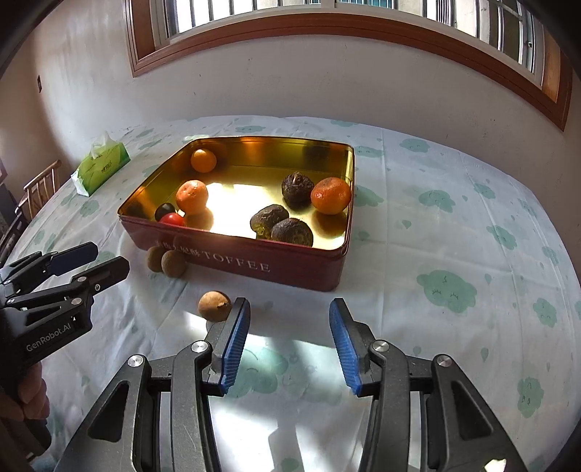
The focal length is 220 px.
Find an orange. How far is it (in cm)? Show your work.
Pixel: (331, 194)
Edges: (317, 210), (344, 181)
Size in pixels = sqrt((344 - 317)^2 + (210 - 181)^2) = 40 px
Actual size: about 4.0 cm
Distance from the camera = focal length * actual size / size in pixels = 220 * 4.0 / 40 = 22.0 cm
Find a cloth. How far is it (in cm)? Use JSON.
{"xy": [458, 266], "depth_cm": 18.6}
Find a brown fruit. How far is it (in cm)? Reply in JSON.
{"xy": [214, 305], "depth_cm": 15.3}
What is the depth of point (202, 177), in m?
0.30
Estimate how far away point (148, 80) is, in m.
0.56
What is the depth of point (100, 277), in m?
0.11
